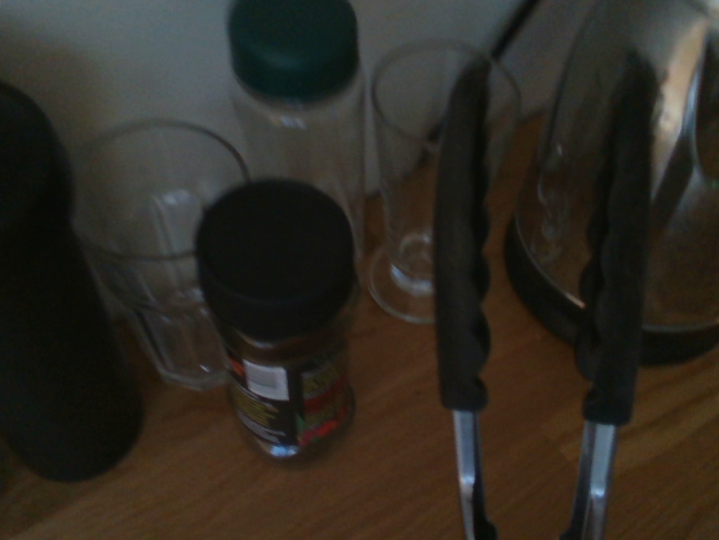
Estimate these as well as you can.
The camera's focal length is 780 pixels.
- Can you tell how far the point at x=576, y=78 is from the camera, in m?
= 0.396
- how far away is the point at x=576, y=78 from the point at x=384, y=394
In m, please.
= 0.204
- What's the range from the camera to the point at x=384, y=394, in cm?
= 45.9
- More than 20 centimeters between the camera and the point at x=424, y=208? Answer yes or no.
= yes
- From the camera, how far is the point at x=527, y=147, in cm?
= 58.3
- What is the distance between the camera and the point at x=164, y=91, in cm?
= 38.2
